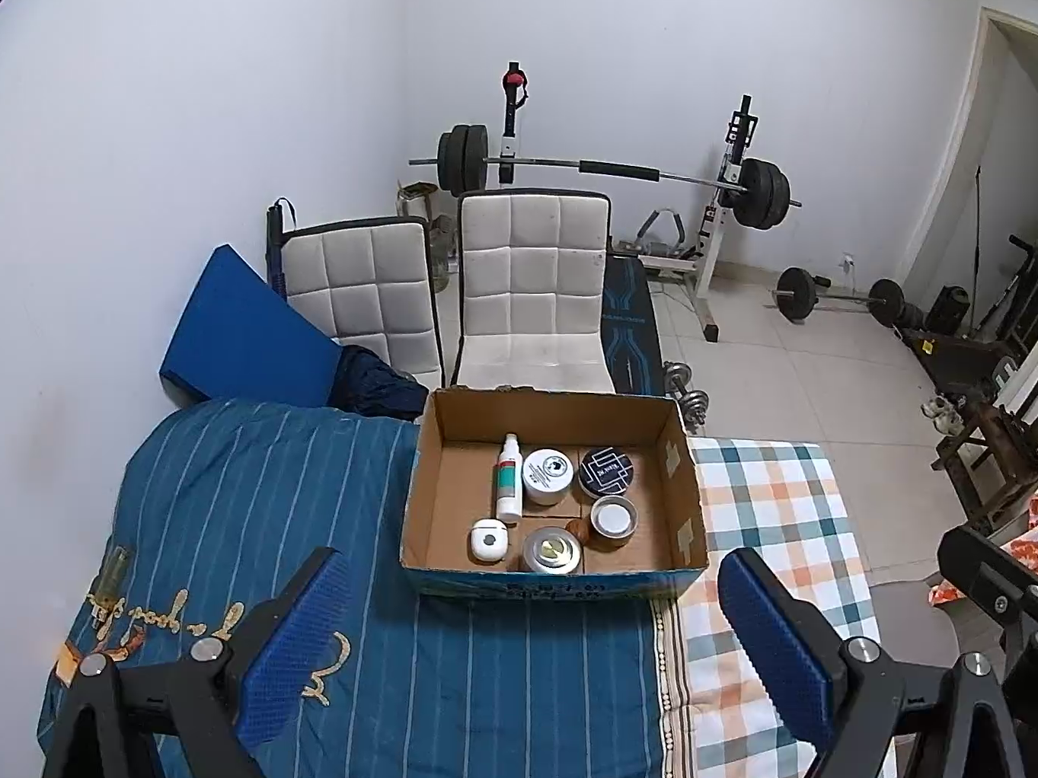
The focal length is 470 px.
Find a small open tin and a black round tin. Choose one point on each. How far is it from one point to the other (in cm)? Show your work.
Small open tin: at (613, 517), depth ≈ 58.7 cm
Black round tin: at (607, 471), depth ≈ 62.8 cm
Gap in the image plane ≈ 5.5 cm
Depth gap = 62.8 − 58.7 = 4.1 cm
Total distance = √(gap in the image plane² + depth gap²) = √(5.5² + 4.1²) = 6.9 cm
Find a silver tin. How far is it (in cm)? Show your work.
Pixel: (552, 551)
Edges: (523, 551), (581, 551)
Apparent span = 581 − 523 = 58 px
Actual span ≈ 6.8 cm
Depth = focal length × actual span ÷ apparent span = 470 × 6.8 ÷ 58 = 55.1 cm
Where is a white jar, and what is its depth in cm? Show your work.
Pixel: (548, 477)
Edges: (548, 449), (548, 505)
Apparent span = 505 − 449 = 56 px
Actual span ≈ 7.6 cm
Depth = focal length × actual span ÷ apparent span = 470 × 7.6 ÷ 56 = 63.8 cm
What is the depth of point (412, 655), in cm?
48.0
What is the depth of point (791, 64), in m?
1.437
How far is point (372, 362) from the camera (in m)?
1.112
